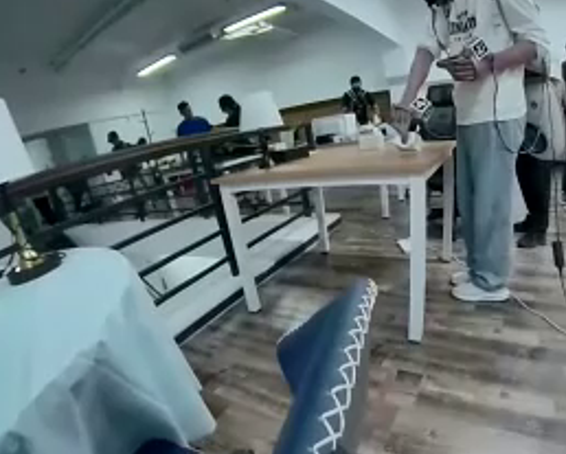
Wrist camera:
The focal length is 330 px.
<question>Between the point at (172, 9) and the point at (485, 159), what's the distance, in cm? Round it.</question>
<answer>527</answer>
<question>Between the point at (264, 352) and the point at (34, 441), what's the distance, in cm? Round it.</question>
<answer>130</answer>
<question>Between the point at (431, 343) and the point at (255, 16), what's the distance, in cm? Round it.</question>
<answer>538</answer>
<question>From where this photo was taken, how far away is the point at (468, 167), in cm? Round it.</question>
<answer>146</answer>
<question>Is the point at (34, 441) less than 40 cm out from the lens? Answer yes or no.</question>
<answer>yes</answer>
